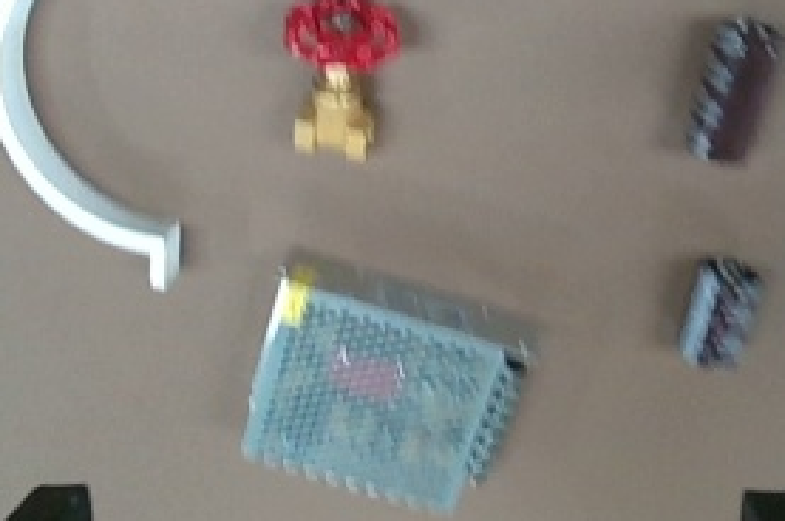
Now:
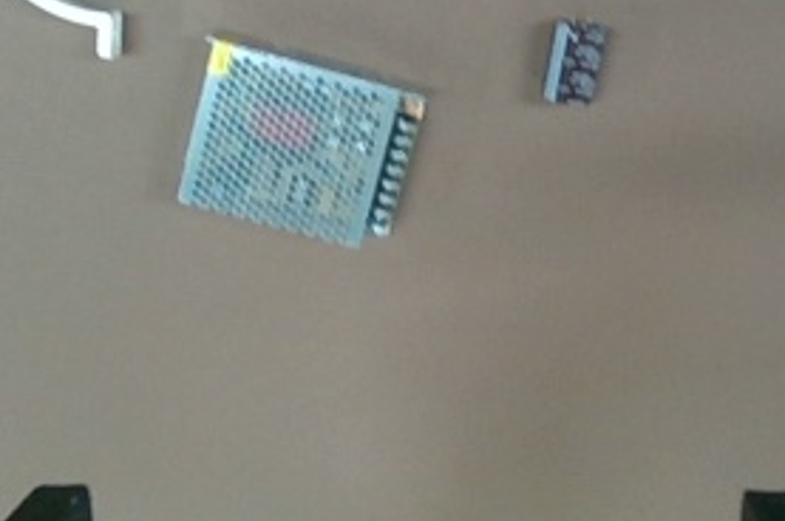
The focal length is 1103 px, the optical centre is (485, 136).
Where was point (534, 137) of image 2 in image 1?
[664, 387]
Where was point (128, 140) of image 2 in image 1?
[187, 362]
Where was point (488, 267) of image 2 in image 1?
out of view
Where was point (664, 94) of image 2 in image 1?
out of view
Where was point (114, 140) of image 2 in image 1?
[170, 361]
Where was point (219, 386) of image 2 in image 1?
out of view
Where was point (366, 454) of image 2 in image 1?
out of view
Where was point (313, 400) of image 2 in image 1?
out of view
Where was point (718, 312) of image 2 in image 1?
out of view
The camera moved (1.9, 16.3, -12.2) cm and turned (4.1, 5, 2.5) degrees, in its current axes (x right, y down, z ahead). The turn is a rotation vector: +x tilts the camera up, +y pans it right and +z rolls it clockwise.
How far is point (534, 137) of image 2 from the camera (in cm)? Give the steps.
In image 1: (664, 387)
Lens distortion: small
With the camera's turn undone = (664, 387) rotated by (-4.1, -5, -2.5) degrees = (581, 462)
Parallax in y = 462 - 137 = 325 px
Pixels from centre = 462 - 136 = 326 px
Depth = (focal length × move down - pixels from centre × move ahead) / parallax = (1103 × 16.3 - 326 × (-12.2)) / 325 = (17978.9 - (-3977.2)) / 325 = 21956.1 / 325 = 67.6 cm
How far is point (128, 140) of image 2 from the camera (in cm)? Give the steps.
In image 1: (187, 362)
Lens distortion: small
With the camera's turn undone = (187, 362) rotated by (-4.1, -5, -2.5) degrees = (87, 469)
Parallax in y = 469 - 140 = 329 px
Pixels from centre = 469 - 136 = 333 px
Depth = (focal length × move down - pixels from centre × move ahead) / parallax = (1103 × 16.3 - 333 × (-12.2)) / 329 = (17978.9 - (-4062.6)) / 329 = 22041.5 / 329 = 67.0 cm
